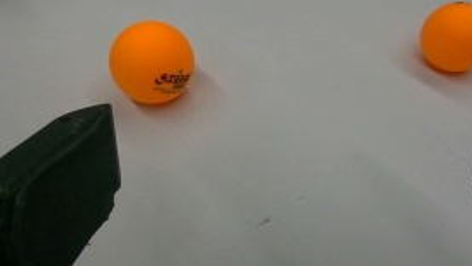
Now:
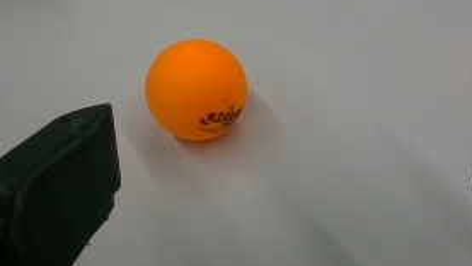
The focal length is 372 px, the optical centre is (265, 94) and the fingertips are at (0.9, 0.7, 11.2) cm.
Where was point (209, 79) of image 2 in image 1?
[161, 49]
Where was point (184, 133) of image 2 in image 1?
[141, 96]
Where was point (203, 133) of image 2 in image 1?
[157, 95]
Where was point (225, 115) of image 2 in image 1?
[176, 77]
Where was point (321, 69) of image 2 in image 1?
[258, 51]
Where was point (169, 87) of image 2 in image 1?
[128, 57]
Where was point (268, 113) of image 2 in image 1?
[214, 84]
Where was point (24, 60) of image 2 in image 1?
out of view
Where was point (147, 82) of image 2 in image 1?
[110, 57]
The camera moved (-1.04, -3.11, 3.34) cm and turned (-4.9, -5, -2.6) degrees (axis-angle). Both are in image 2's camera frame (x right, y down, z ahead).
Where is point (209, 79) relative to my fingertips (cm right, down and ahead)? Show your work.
Match in image 1: (161, 49)
Lens distortion: small
Corrected for the turn = (161, 49) rotated by (4.9, 5, 2.6) degrees = (197, 14)
Shift in y = 14 - 79 = -65 px
Pixels from centre = 14 - 94 = -80 px
Depth = (focal length × move down - pixels from centre × move ahead) / shift = (372 × (-3.11) - (-80) × 3.34) / (-65) = (-1156.92 - (-267.2)) / (-65) = -889.72 / (-65) = 13.7 cm
Right of the camera = (x - centre x) × depth / focal length = (209 - 265) × 13.7 / 372 = -2.1 cm
Down from the camera = (y - centre y) × depth / focal length = (79 - 94) × 13.7 / 372 = -0.6 cm
Offset = (right, down, depth) - fingertips = (-2.1, -0.6, 13.7) - (0.9, 0.7, 11.2) = (-3.0, -1.3, 2.5) cm
Would closing now pinch that exact spot? no
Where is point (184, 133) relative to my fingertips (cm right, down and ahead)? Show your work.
Match in image 1: (141, 96)
Lens distortion: small
Corrected for the turn = (141, 96) rotated by (4.9, 5, 2.6) degrees = (176, 60)
Shift in y = 60 - 133 = -73 px
Pixels from centre = 60 - 94 = -34 px
Depth = (focal length × move down - pixels from centre × move ahead) / shift = (372 × (-3.11) - (-34) × 3.34) / (-73) = (-1156.92 - (-113.56)) / (-73) = -1043.36 / (-73) = 14.3 cm
Right of the camera = (x - centre x) × depth / focal length = (184 - 265) × 14.3 / 372 = -3.1 cm
Down from the camera = (y - centre y) × depth / focal length = (133 - 94) × 14.3 / 372 = 1.5 cm
Offset = (right, down, depth) - fingertips = (-3.1, 1.5, 14.3) - (0.9, 0.7, 11.2) = (-4.0, 0.8, 3.1) cm
Would closing now pinch that exact spot? no
